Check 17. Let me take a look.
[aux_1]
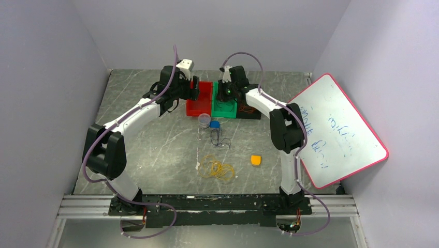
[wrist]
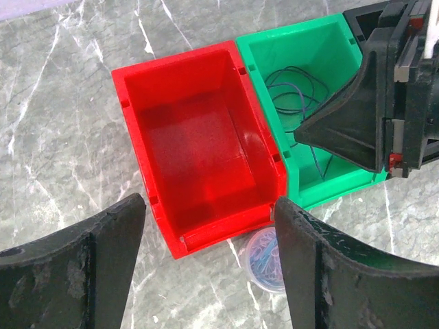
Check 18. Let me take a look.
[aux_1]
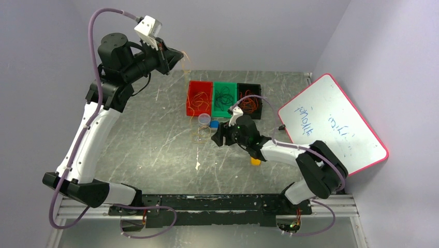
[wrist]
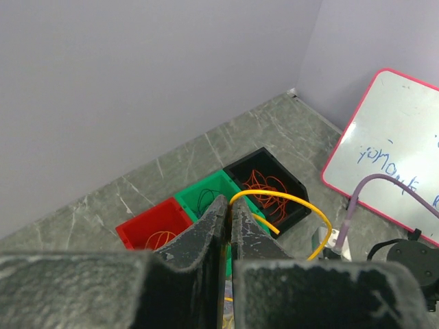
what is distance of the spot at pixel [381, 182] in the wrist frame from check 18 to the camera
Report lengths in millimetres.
649

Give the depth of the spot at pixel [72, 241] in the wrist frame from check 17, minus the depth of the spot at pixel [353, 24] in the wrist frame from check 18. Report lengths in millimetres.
-642

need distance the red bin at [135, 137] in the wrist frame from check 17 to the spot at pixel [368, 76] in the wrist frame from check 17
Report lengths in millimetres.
181

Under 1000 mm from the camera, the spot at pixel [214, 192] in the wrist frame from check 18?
yes

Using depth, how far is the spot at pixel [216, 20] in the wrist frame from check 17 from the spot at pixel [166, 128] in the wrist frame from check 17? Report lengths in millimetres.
159

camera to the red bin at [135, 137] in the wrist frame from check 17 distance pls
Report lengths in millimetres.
255

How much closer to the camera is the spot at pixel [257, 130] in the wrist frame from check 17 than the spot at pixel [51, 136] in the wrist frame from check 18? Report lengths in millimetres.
257

